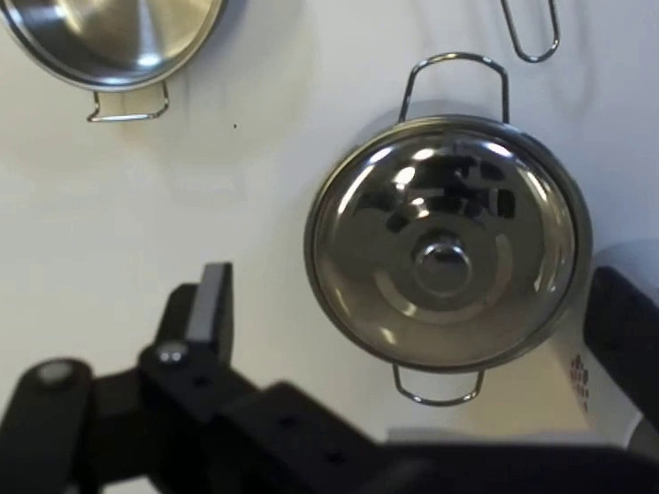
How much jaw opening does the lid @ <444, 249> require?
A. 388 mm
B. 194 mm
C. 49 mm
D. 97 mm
D
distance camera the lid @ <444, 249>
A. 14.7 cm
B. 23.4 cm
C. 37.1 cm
B
